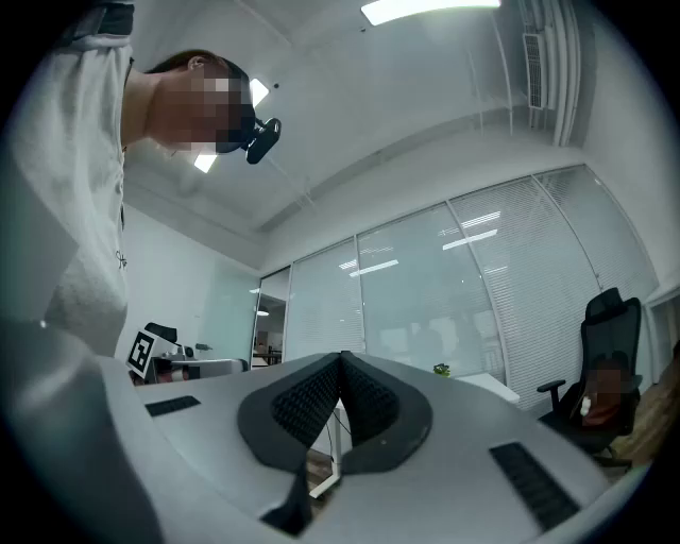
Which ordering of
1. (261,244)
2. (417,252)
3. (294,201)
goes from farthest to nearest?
(261,244)
(294,201)
(417,252)

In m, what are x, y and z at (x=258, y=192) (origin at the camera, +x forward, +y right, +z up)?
(2.412, -1.419, 1.369)

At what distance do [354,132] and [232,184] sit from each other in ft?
6.832

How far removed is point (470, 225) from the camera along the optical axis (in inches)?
47.05

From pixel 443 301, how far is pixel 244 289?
110.11 inches

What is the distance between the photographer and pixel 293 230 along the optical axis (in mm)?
2698

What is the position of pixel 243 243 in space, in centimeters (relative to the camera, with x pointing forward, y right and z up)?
(279.5, -188.1, 55.5)

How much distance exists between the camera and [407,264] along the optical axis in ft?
4.686

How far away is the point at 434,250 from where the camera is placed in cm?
132.9

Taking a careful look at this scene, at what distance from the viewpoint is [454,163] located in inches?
57.69

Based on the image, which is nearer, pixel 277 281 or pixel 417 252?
pixel 417 252

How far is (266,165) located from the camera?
6.579 ft

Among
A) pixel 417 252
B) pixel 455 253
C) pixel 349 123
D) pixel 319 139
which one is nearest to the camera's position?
pixel 455 253

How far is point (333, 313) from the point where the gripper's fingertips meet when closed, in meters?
1.601

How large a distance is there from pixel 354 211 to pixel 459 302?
160.1 cm

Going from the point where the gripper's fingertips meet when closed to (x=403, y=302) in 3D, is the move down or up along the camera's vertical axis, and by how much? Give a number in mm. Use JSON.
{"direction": "down", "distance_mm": 204}

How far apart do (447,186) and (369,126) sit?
1215 millimetres

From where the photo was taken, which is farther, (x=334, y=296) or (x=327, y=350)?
(x=334, y=296)

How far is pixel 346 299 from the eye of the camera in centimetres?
163.9

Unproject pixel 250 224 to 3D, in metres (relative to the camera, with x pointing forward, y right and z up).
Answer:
(2.893, -1.825, 0.959)

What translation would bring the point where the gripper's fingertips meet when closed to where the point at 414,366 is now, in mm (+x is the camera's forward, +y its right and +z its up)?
(978, 577, -674)

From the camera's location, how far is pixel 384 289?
1464mm

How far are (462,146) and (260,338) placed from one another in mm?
4083

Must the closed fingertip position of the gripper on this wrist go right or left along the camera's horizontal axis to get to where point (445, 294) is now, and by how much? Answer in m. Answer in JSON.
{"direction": "right", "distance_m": 0.843}

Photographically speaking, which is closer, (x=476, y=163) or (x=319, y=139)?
(x=476, y=163)

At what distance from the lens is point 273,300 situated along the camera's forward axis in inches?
100.41

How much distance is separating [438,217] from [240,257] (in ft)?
10.153
